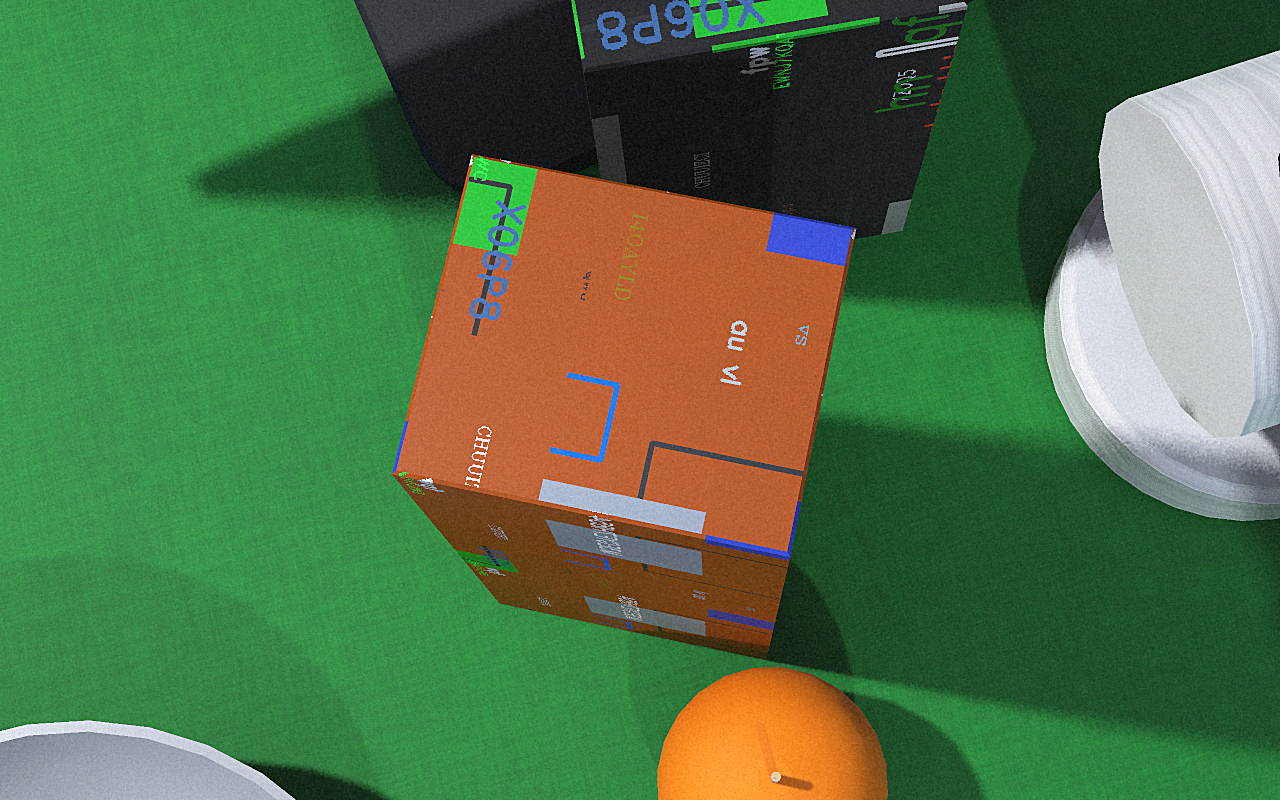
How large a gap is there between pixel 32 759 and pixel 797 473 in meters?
0.264

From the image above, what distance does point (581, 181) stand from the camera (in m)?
0.399

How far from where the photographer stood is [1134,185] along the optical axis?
18.98 inches

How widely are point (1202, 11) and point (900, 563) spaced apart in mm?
203

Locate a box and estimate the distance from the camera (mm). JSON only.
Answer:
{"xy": [624, 400], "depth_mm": 387}

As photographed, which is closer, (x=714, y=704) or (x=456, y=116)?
(x=714, y=704)

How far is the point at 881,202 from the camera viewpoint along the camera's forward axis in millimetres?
569

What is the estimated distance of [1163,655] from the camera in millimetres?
567

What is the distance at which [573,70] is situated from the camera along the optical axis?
0.606 metres

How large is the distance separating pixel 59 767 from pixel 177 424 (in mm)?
112

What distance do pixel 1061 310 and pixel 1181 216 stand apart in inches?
4.17

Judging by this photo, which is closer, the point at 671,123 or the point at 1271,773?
the point at 671,123

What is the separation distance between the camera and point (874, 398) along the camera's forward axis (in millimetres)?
588

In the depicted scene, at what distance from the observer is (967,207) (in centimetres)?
60.1

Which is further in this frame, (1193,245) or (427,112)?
(427,112)

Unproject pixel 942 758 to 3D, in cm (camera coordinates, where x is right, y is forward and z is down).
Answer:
(8.8, 56.2, 10.4)

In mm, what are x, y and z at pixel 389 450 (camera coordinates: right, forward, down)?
(-77, 590, 15)

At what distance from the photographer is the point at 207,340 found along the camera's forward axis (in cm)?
60.1
